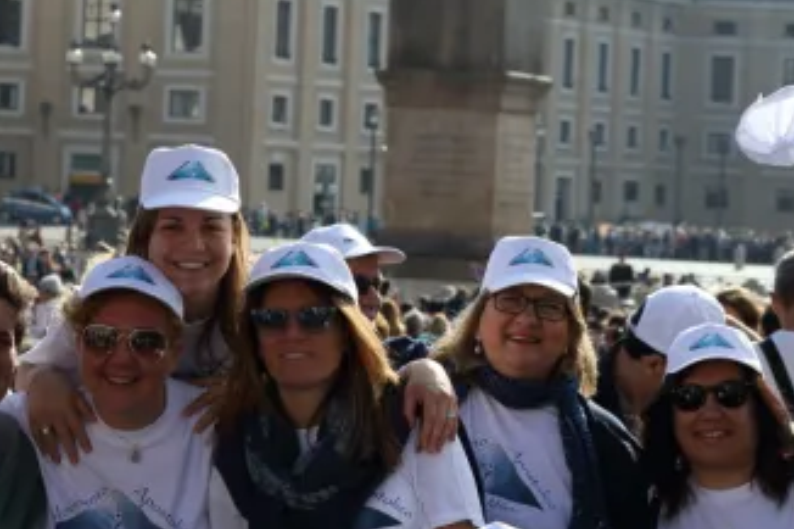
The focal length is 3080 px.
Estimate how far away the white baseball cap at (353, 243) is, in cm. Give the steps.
Opposite edges: (301, 236), (405, 258)
Physical size ~ 29.8 cm
Size in the image = sqrt((405 - 301)**2 + (258 - 236)**2) = 106 px
Distance = focal length * physical size / size in the image = 3080 * 29.8 / 106 = 865.9 cm
